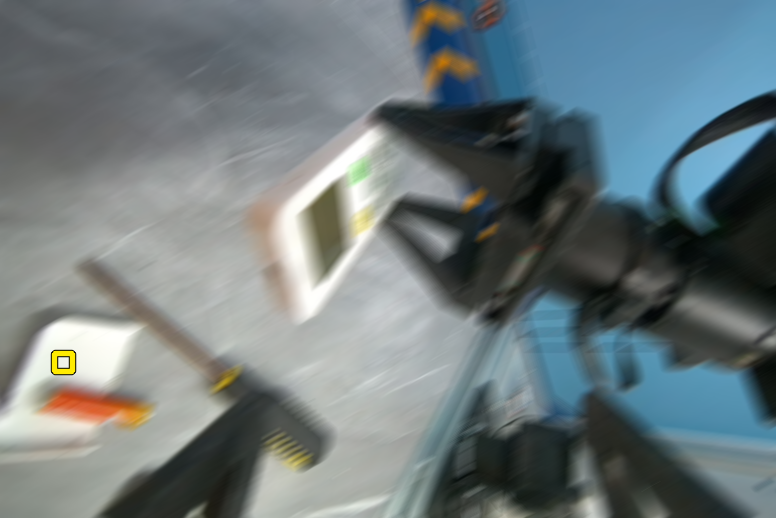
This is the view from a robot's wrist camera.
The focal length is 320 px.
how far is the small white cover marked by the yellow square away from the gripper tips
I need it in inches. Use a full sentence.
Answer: The Euclidean distance from the gripper fingertips to the small white cover marked by the yellow square is 7 inches.
